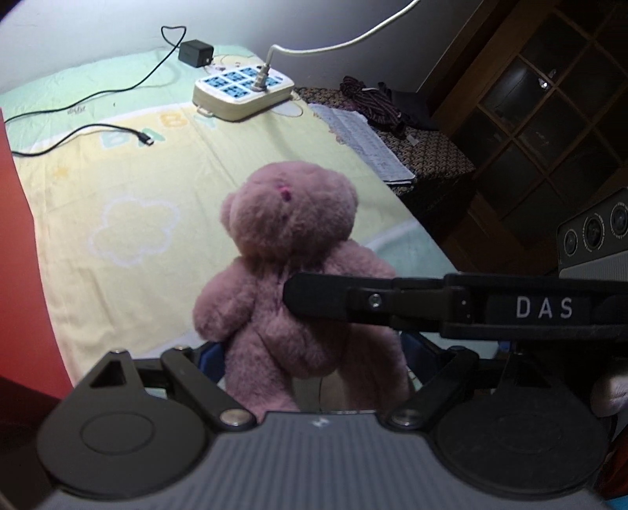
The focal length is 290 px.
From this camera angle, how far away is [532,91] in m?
0.854

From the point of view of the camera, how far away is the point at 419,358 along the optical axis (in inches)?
4.61

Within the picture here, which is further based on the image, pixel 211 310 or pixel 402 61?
pixel 402 61

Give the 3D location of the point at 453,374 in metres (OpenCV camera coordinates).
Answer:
(0.040, 0.034, 0.078)

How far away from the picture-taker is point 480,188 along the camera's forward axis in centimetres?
123.8

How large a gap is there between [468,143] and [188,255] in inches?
53.65

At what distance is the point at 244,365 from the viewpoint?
0.119 metres

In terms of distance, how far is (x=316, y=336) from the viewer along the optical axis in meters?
0.124

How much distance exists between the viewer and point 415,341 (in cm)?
12.4

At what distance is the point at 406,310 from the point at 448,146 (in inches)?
44.80

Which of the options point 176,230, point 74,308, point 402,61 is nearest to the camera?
point 74,308

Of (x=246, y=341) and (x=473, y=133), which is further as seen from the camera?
(x=473, y=133)

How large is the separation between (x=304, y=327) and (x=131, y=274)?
16.9cm

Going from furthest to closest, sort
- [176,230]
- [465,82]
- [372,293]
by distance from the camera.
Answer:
[465,82] > [176,230] > [372,293]

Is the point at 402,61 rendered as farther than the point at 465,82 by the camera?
No

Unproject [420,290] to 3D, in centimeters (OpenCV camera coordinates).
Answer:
(3.0, 0.9, 8.7)

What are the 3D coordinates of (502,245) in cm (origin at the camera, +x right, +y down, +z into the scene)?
(87.3, -7.8, 123.0)

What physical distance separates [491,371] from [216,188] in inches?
11.24

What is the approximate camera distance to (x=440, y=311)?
0.076m

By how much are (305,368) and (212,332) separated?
4.4cm

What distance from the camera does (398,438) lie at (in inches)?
2.04

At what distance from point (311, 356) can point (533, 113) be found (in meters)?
1.380

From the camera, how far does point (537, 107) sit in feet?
2.856
